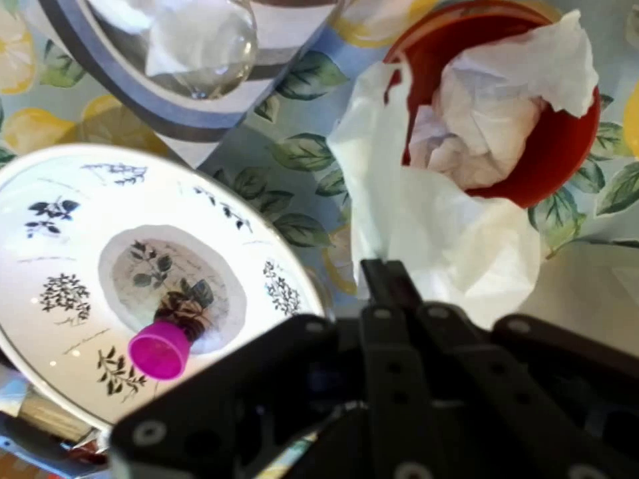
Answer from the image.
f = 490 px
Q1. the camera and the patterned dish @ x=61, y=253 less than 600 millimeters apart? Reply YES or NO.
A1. YES

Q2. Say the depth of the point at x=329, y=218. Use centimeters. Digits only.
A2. 40.2

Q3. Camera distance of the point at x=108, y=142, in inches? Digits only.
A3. 16.2

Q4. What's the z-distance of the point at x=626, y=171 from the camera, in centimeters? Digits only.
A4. 34.2

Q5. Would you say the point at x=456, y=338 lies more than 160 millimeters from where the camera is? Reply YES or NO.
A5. NO

